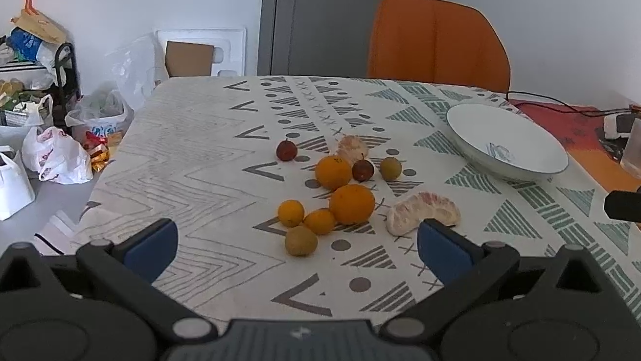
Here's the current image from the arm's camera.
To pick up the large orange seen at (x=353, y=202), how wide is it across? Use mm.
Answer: 43 millimetres
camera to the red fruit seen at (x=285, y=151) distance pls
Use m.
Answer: 0.425 metres
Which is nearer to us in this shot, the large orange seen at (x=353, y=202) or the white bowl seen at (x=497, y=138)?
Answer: the large orange
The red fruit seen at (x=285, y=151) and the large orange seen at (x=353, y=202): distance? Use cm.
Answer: 12.3 centimetres
